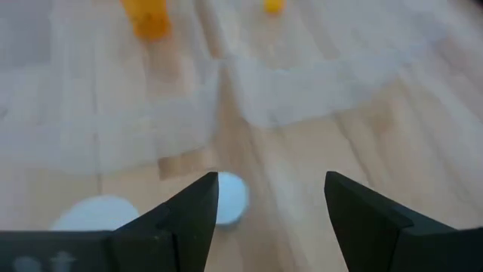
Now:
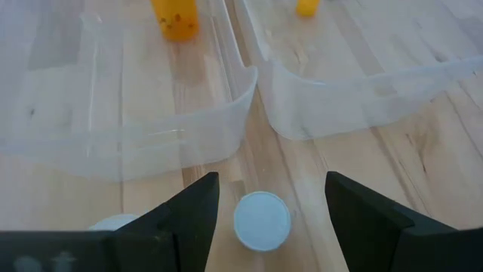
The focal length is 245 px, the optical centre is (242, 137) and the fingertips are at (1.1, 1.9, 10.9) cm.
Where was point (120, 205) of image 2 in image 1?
[98, 191]
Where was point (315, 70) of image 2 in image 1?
[281, 61]
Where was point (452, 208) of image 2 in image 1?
[406, 186]
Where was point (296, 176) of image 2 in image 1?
[266, 163]
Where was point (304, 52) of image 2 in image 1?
[271, 45]
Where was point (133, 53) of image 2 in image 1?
[106, 51]
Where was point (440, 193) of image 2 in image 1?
[396, 173]
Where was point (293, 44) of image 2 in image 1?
[261, 38]
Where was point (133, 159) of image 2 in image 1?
[109, 152]
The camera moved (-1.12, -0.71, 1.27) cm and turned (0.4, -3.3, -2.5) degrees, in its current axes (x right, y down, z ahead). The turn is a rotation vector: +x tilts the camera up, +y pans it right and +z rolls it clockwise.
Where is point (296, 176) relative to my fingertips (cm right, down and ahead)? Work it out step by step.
In image 1: (266, 163)
Lens distortion: small
With the camera's turn undone = (266, 163) rotated by (-0.4, 3.3, 2.5) degrees = (279, 166)
Disparity in x = 279 - 296 = -17 px
Pixels from centre = 279 - 242 = 37 px
Depth = (focal length * move right - pixels from centre * move ahead) / disparity = (245 * (-1.12) - 37 * 1.27) / (-17) = (-274.4 - 46.99) / (-17) = -321.39 / (-17) = 18.9 cm
Right of the camera = (x - centre x) * depth / focal length = (296 - 242) * 18.9 / 245 = 4.2 cm
Down from the camera = (y - centre y) * depth / focal length = (176 - 137) * 18.9 / 245 = 3.0 cm
From the fingertips = (right, down, depth) - fingertips = (4.2, 3.0, 18.9) - (1.1, 1.9, 10.9) = (3.1, 1.1, 8.0) cm
Between the fingers? no
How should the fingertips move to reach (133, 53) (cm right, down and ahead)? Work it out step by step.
In image 1: (106, 51)
Lens distortion: small
With the camera's turn undone = (106, 51) rotated by (-0.4, 3.3, 2.5) degrees = (128, 50)
Disparity in x = 128 - 133 = -5 px, too small to triangulate
Depth: about 23.7 cm
Right of the camera = (x - centre x) * depth / focal length = (133 - 242) * 23.7 / 245 = -10.5 cm
Down from the camera = (y - centre y) * depth / focal length = (53 - 137) * 23.7 / 245 = -8.1 cm
From the fingertips = (right, down, depth) - fingertips = (-10.5, -8.1, 23.7) - (1.1, 1.9, 10.9) = (-11.6, -10.0, 12.8) cm
Between the fingers? no
